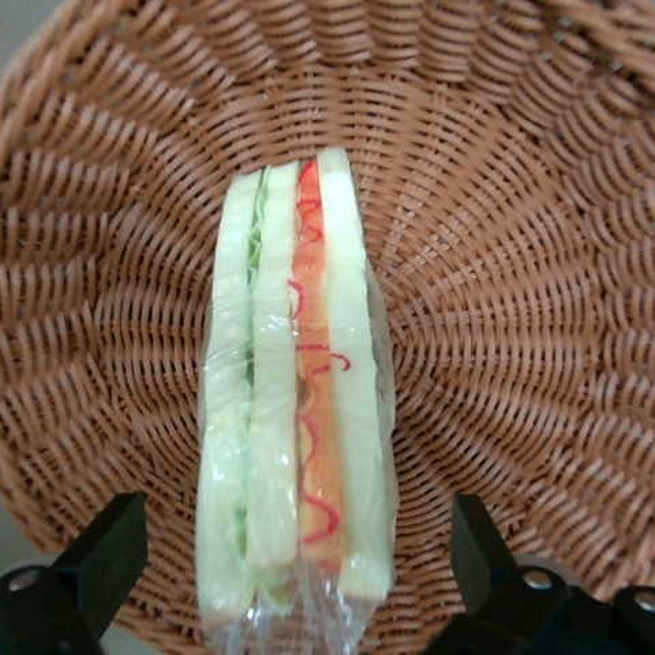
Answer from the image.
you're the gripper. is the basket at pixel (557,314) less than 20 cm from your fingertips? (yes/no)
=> yes
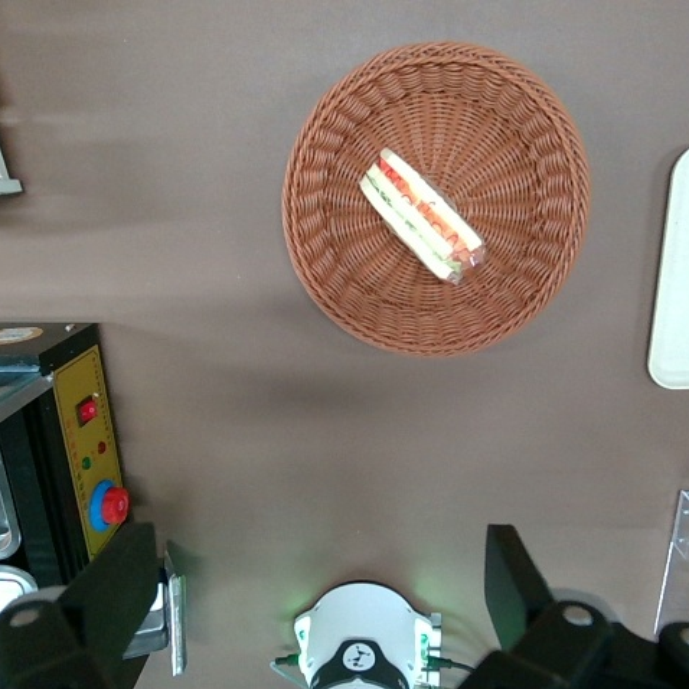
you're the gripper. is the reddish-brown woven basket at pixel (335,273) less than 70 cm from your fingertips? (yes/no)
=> yes
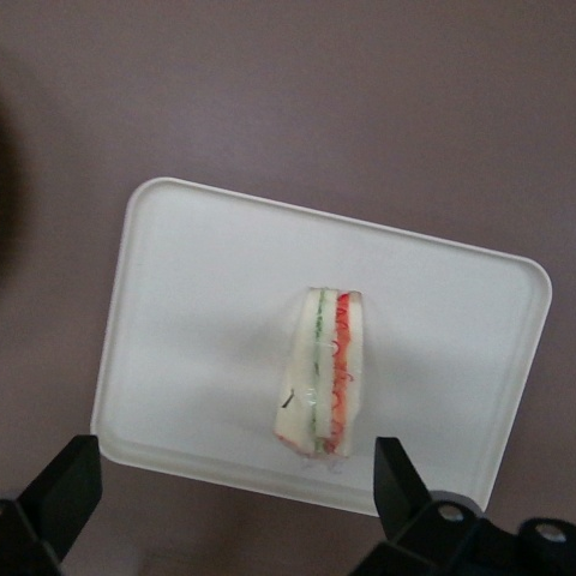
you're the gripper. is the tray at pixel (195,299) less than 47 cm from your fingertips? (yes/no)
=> yes
